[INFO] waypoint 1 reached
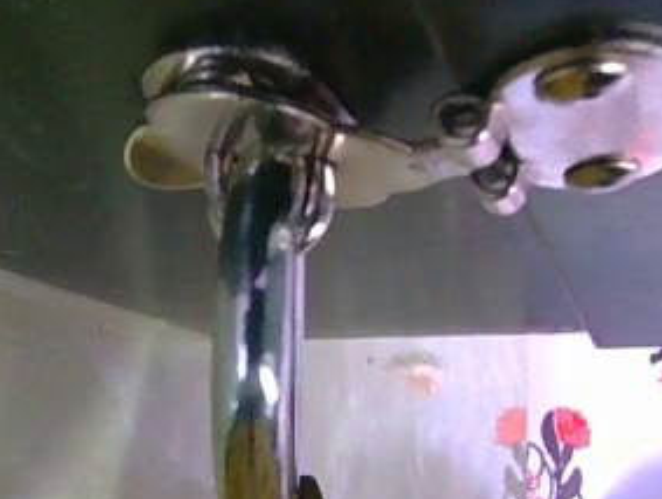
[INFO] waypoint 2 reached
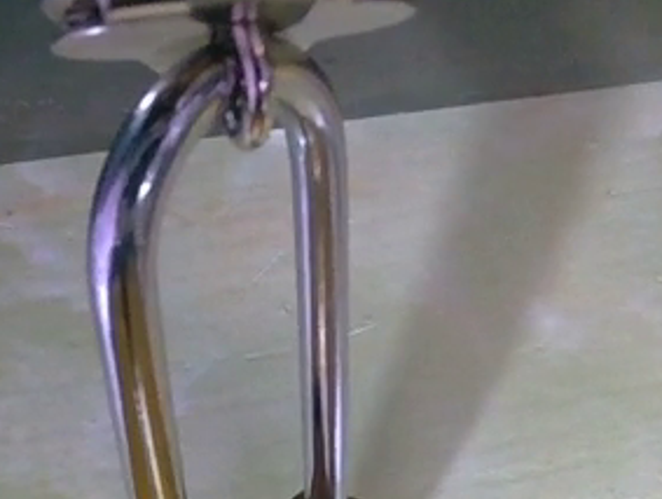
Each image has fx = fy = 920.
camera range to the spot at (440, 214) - 11.8 centimetres
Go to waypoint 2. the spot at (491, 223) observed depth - 11.9 centimetres
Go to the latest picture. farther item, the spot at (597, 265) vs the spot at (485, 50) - The spot at (597, 265)
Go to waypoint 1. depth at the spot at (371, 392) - 27.7 centimetres
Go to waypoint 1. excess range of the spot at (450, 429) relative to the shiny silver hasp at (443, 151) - 31.5 centimetres
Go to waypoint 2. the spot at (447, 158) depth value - 11.9 centimetres
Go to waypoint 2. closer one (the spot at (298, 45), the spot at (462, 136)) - The spot at (298, 45)
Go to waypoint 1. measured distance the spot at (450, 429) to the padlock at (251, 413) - 33.1 centimetres
